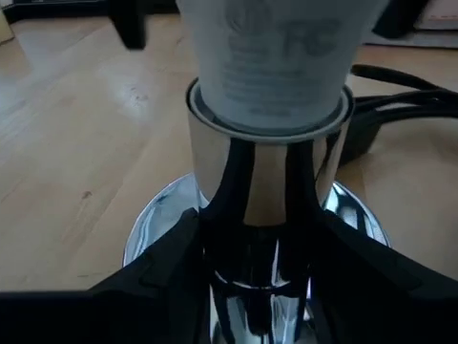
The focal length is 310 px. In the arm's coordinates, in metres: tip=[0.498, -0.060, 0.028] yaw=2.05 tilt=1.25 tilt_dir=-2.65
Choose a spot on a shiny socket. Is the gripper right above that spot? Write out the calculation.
Shiny socket: pixel (258, 182)
Where the gripper would land: (259, 275)
Gap right in the picture ≈ -0.003 m
Gap up in the picture ≈ -0.018 m (measured in the arm's xy plane; from this camera angle, the point appears above the landing spot)
Picture right, in the arm's axes = (cos(yaw), sin(yaw)) = (cos(2.05), sin(2.05)) = (-0.461, 0.887)
Picture up, in the arm's axes = (-sin(yaw), cos(yaw)) = (-0.887, -0.461)
Move = gap right · picture right + gap up · picture up = -0.003 · (-0.461, 0.887) + (-0.018) · (-0.887, -0.461) = (0.017, 0.006) m
Goal = tip + move = (0.498, -0.060) + (0.017, 0.006) = (0.515, -0.054) m
Length of the move = √(0.017² + 0.006²) = 0.018 m
Lined up (within 0.02 m)? 0.018 < 0.02, so yes
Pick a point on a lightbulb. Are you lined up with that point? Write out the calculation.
Lightbulb: pixel (273, 57)
Where the gripper would land: (259, 275)
Gap right in the picture ≈ -0.001 m
Gap up in the picture ≈ -0.017 m (measured in the arm's xy plane; from this camera angle, the point appears above the landing spot)
Picture right, in the arm's axes = (cos(yaw), sin(yaw)) = (cos(2.05), sin(2.05)) = (-0.461, 0.887)
Picture up, in the arm's axes = (-sin(yaw), cos(yaw)) = (-0.887, -0.461)
Move = gap right · picture right + gap up · picture up = -0.001 · (-0.461, 0.887) + (-0.017) · (-0.887, -0.461) = (0.016, 0.007) m
Goal = tip + move = (0.498, -0.060) + (0.016, 0.007) = (0.514, -0.053) m
Length of the move = √(0.016² + 0.007²) = 0.017 m
Lined up (within 0.02 m)? 0.017 < 0.02, so yes
